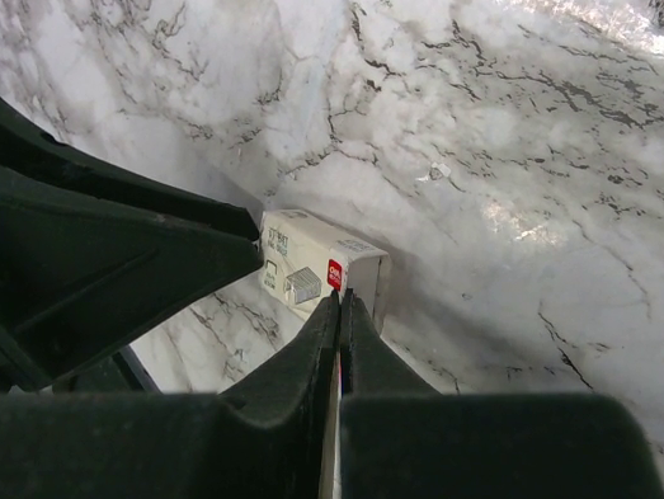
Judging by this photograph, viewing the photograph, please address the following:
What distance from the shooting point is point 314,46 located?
0.584 feet

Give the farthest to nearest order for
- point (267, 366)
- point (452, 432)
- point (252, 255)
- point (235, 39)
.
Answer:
point (235, 39), point (252, 255), point (267, 366), point (452, 432)

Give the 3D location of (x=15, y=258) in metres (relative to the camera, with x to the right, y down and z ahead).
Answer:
(-0.097, 0.003, 0.159)

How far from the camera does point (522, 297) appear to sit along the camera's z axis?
13.7 centimetres

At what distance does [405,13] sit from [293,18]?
5.2 centimetres

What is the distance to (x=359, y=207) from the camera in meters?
0.174

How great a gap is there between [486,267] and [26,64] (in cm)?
41.1

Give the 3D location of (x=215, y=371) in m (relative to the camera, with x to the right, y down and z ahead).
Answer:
(-0.060, 0.063, 0.263)

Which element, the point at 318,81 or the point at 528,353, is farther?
the point at 318,81

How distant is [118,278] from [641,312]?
156mm

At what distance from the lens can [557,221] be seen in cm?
12.6

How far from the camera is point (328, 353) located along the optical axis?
0.102 metres

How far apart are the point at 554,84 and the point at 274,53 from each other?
111 millimetres

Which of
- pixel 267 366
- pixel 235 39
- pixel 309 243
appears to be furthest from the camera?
pixel 235 39

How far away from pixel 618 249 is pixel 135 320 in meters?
0.154

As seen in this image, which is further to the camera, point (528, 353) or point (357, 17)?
point (357, 17)

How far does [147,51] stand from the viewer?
0.262 m

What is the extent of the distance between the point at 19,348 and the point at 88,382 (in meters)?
0.279

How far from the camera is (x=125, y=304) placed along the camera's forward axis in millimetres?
175

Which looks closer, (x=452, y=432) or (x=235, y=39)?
(x=452, y=432)

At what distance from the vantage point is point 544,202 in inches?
5.04

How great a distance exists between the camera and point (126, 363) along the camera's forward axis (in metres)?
0.352

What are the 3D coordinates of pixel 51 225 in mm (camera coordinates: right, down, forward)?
(-86, -7, 157)
